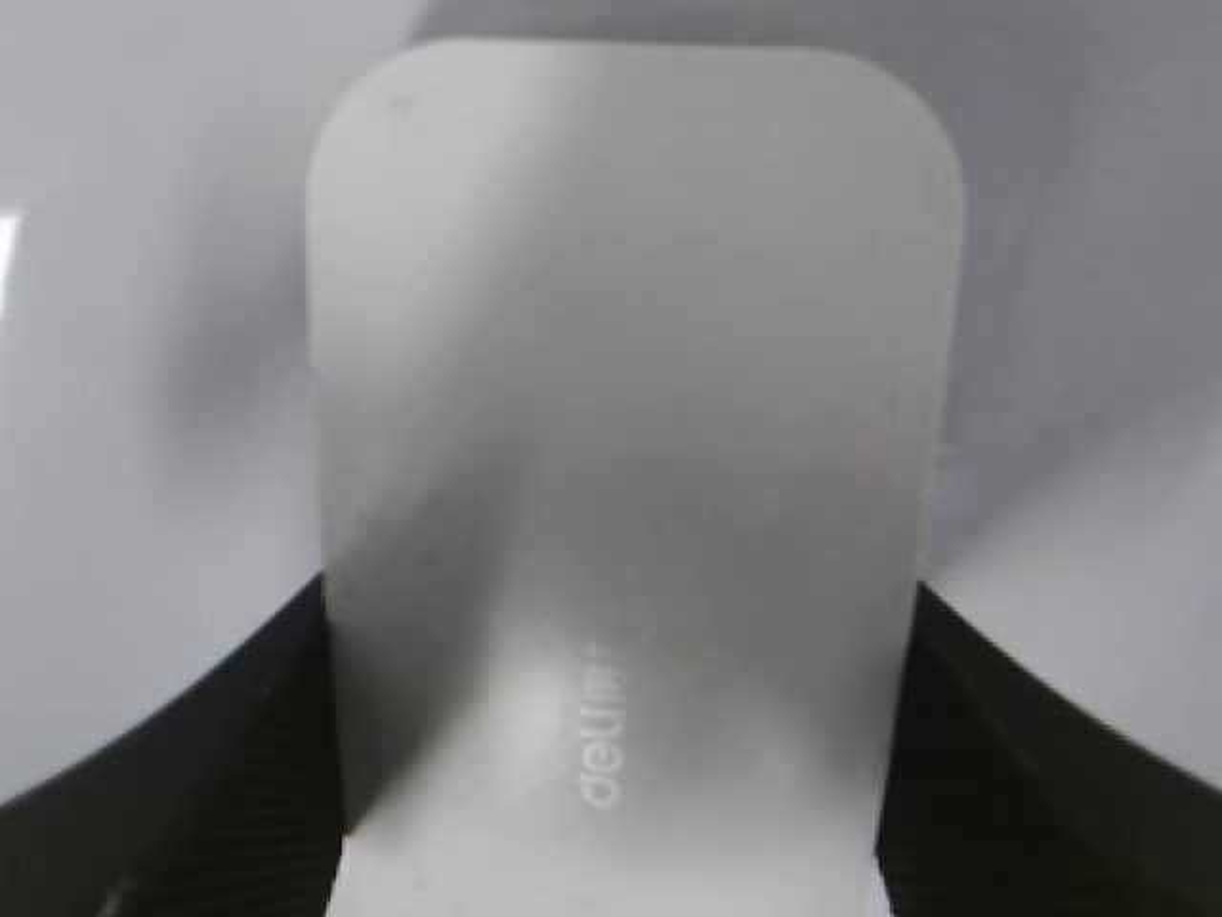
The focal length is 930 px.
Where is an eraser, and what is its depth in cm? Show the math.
Location: (631, 440)
Edges: (319, 478), (930, 478)
Apparent span = 930 − 319 = 611 px
Real span ≈ 6.0 cm
Depth = focal length × real span ÷ apparent span = 930 × 6.0 ÷ 611 = 9.1 cm
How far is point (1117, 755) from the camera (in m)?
0.076
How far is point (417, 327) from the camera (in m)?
0.090
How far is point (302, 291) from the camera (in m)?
0.119
